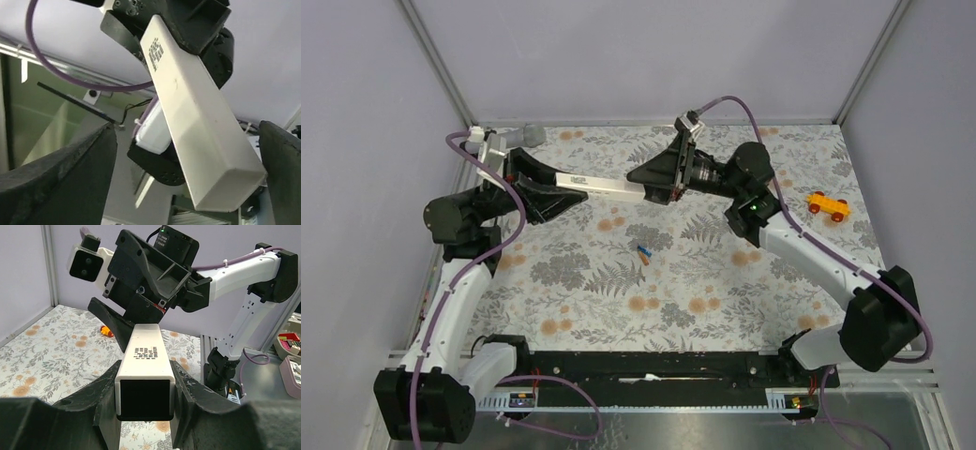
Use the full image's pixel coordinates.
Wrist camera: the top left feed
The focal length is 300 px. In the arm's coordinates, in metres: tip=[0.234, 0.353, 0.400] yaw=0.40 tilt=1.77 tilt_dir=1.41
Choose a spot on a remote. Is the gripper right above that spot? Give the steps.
Remote: at (198, 120)
Spot straight below the gripper: (187, 125)
Offset right in the picture ≈ 0.006 m
Offset up in the picture ≈ -0.005 m
Picture right, in the arm's axes = (cos(yaw), sin(yaw)) = (cos(0.40), sin(0.40)) = (0.921, 0.389)
Picture up, in the arm's axes = (-sin(yaw), cos(yaw)) = (-0.389, 0.921)
Move = offset right × picture right + offset up × picture up = 0.006 × (0.921, 0.389) + (-0.005) × (-0.389, 0.921) = (0.007, -0.002) m
Goal = tip + move = (0.234, 0.353) + (0.007, -0.002) = (0.241, 0.351) m
Distance to move = √(0.007² + (-0.002)²) = 0.007 m
Lined up (within 0.02 m)? 0.007 < 0.02, so yes
